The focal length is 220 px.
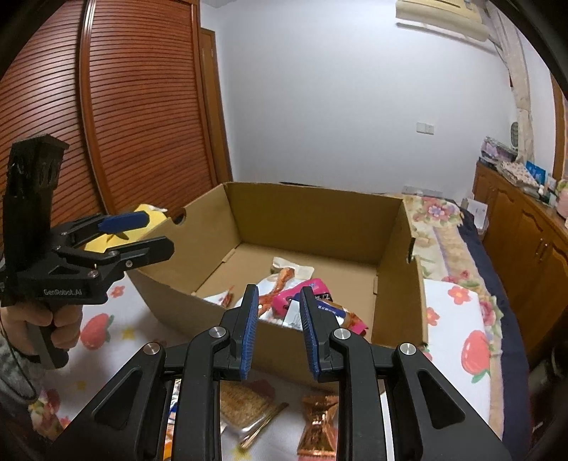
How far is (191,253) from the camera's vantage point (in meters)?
0.32

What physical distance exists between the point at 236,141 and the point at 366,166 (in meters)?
1.38

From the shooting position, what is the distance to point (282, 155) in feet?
6.90

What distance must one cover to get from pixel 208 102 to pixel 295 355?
4.385 feet

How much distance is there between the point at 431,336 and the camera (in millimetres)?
210

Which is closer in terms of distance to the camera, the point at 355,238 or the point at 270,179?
the point at 355,238

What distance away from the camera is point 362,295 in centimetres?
29.1

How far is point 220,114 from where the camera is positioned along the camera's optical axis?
1952 millimetres

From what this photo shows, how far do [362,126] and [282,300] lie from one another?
189.7cm

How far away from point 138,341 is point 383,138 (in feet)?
6.79

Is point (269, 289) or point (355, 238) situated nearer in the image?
point (269, 289)

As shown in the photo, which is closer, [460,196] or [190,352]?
[190,352]

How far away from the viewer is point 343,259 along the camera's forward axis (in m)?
0.36

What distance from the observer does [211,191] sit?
352 millimetres

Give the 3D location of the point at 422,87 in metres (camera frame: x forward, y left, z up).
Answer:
(1.226, -1.232, 1.259)

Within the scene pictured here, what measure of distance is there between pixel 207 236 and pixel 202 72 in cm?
116.5

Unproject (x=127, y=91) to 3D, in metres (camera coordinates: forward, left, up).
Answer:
(0.602, 0.635, 0.605)

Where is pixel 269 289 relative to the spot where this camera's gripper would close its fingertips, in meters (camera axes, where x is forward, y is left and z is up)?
(0.175, 0.013, -0.041)

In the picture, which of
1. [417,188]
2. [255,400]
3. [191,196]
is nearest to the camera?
[255,400]

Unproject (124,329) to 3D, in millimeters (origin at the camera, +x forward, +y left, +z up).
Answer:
(253, 237, -147)

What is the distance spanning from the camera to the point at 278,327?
0.13 m

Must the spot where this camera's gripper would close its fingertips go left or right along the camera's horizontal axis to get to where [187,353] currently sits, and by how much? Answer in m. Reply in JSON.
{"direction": "left", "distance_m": 0.033}

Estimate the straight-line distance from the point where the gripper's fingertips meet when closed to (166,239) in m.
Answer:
0.09

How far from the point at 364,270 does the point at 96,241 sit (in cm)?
83.3

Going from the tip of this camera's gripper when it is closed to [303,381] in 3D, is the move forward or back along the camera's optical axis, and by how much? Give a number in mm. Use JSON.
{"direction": "forward", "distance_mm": 51}

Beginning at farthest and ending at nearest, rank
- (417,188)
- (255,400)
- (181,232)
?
(417,188) → (181,232) → (255,400)

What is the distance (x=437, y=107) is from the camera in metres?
1.26
